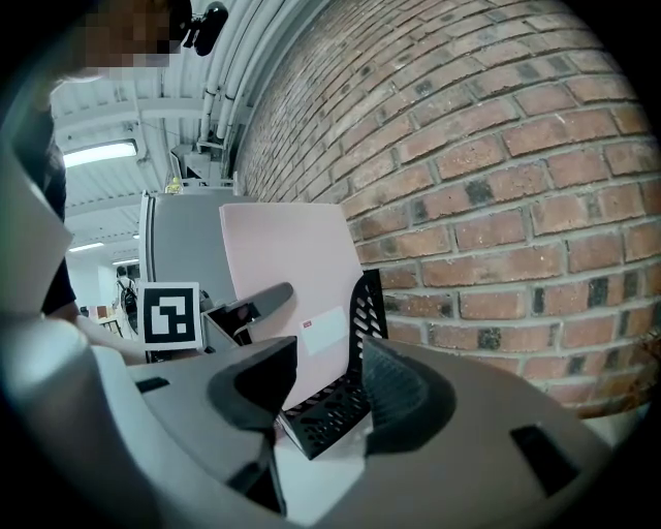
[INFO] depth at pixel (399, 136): 0.242 meters.
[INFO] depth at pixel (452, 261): 0.216 meters.
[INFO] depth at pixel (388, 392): 0.069 meters.
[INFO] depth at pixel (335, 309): 0.258 meters.
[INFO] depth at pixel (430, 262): 0.246 meters.
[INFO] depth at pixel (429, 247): 0.244 meters.
